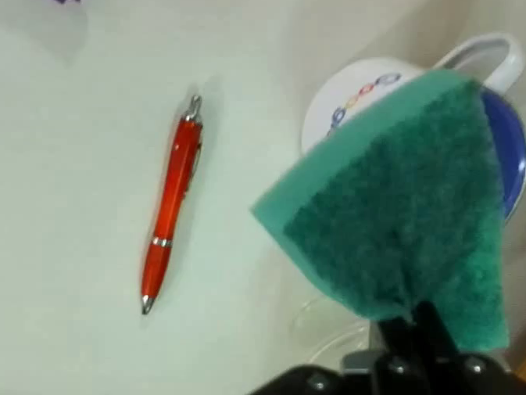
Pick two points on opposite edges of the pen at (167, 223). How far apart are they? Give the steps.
True size ≈ 13.8 cm
Endpoints: (146, 314), (198, 94)
Size in the image = √((198 - 146)² + (314 - 94)²) = 226 px
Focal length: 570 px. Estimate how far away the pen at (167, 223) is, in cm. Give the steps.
Depth = focal length · true size / size in the image = 570 · 13.8 / 226 = 34.8 cm
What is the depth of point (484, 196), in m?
0.148
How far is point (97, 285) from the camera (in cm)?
34.8
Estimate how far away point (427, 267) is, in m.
0.152
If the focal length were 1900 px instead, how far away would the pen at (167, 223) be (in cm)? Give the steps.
Depth = focal length · true size / size in the image = 1900 · 13.8 / 226 = 116.0 cm
